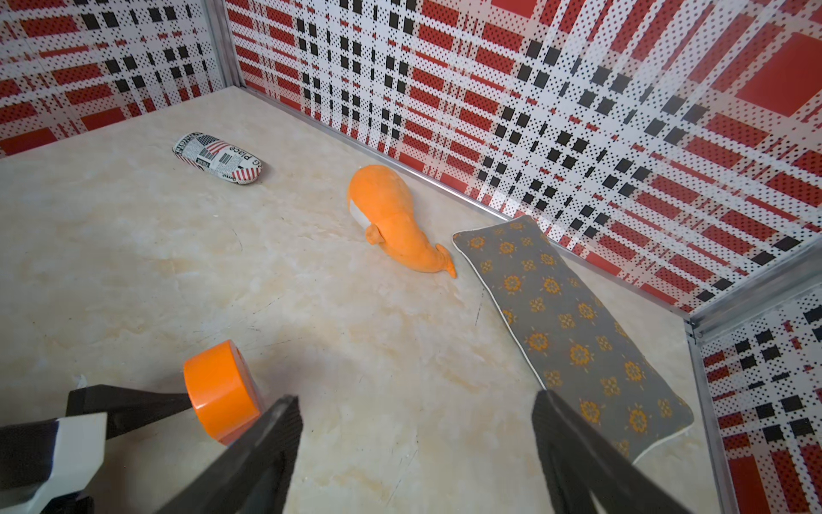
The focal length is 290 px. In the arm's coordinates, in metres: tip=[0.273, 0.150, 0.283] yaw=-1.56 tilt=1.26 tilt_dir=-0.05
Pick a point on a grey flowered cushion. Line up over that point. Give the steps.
Grey flowered cushion: at (580, 352)
Where the gripper would land: (362, 513)
Error right in the picture ≈ 0.260 m
Error up in the picture ≈ 0.154 m
Picture right, in the arm's axes = (cos(yaw), sin(yaw)) = (cos(-1.56), sin(-1.56)) = (0.011, -1.000)
Picture up, in the arm's axes = (-sin(yaw), cos(yaw)) = (1.000, 0.011)
Move = error right · picture right + error up · picture up = 0.260 · (0.011, -1.000) + 0.154 · (1.000, 0.011) = (0.157, -0.258) m
Target = tip + move = (0.273, 0.150) + (0.157, -0.258) = (0.430, -0.108) m
Length of the move = √(0.157² + (-0.258)²) = 0.302 m
Lined up already (within 0.02 m)? 0.302 ≥ 0.02, so no
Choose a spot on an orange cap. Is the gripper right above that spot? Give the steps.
Orange cap: at (221, 386)
Where the gripper would land: (362, 513)
Error right in the picture ≈ -0.119 m
Error up in the picture ≈ 0.050 m
Picture right, in the arm's axes = (cos(yaw), sin(yaw)) = (cos(-1.56), sin(-1.56)) = (0.011, -1.000)
Picture up, in the arm's axes = (-sin(yaw), cos(yaw)) = (1.000, 0.011)
Move = error right · picture right + error up · picture up = -0.119 · (0.011, -1.000) + 0.050 · (1.000, 0.011) = (0.049, 0.120) m
Target = tip + move = (0.273, 0.150) + (0.049, 0.120) = (0.322, 0.270) m
Length of the move = √(0.049² + 0.120²) = 0.130 m
Lined up (within 0.02 m)? 0.130 ≥ 0.02, so no
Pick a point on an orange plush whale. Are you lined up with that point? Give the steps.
Orange plush whale: at (381, 202)
Where the gripper would land: (362, 513)
Error right in the picture ≈ -0.024 m, after correcting for the viewing angle (in raw pixels, the point is right of the landing spot)
Error up in the picture ≈ 0.338 m
Picture right, in the arm's axes = (cos(yaw), sin(yaw)) = (cos(-1.56), sin(-1.56)) = (0.011, -1.000)
Picture up, in the arm's axes = (-sin(yaw), cos(yaw)) = (1.000, 0.011)
Move = error right · picture right + error up · picture up = -0.024 · (0.011, -1.000) + 0.338 · (1.000, 0.011) = (0.338, 0.028) m
Target = tip + move = (0.273, 0.150) + (0.338, 0.028) = (0.611, 0.178) m
Length of the move = √(0.338² + 0.028²) = 0.339 m
Lined up (within 0.02 m)? 0.339 ≥ 0.02, so no
